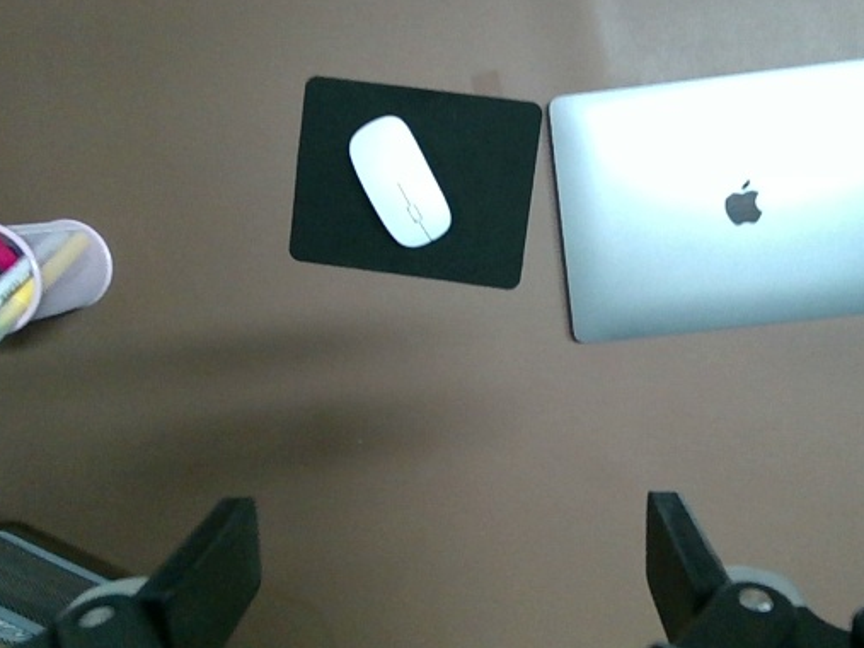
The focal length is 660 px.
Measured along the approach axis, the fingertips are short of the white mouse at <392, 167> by 15.6 in.
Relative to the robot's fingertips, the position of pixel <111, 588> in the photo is lower.
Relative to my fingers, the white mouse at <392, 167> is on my left.
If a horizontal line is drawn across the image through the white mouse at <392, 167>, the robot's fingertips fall below it.
